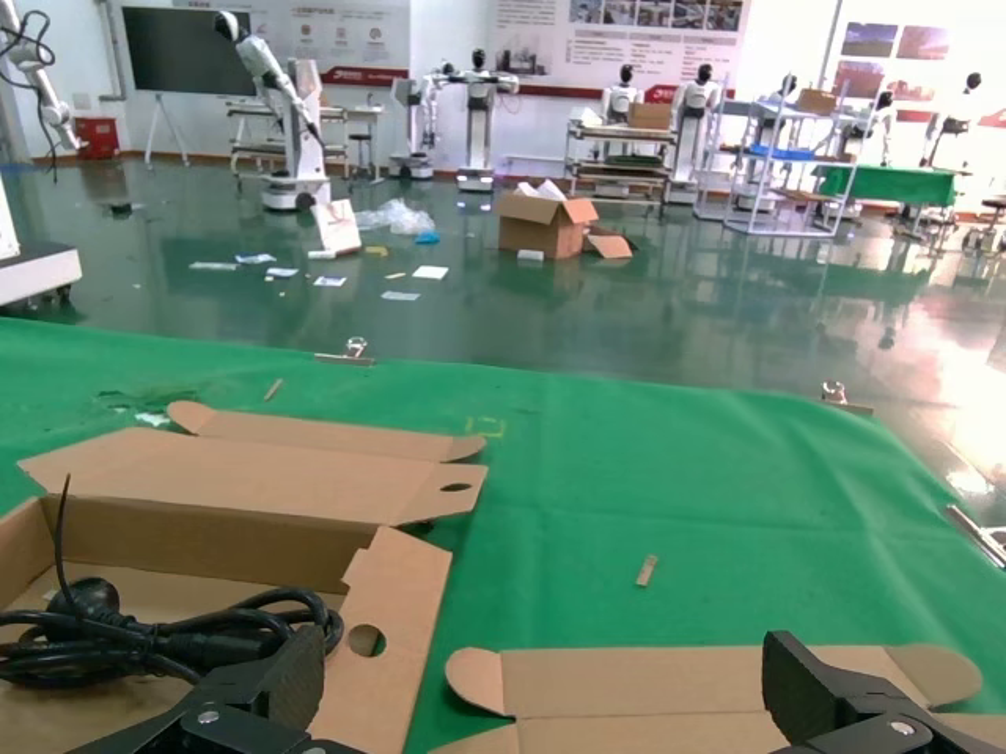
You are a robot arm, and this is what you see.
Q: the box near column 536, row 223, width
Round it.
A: The box near column 536, row 223 has a width of 0.34 metres.
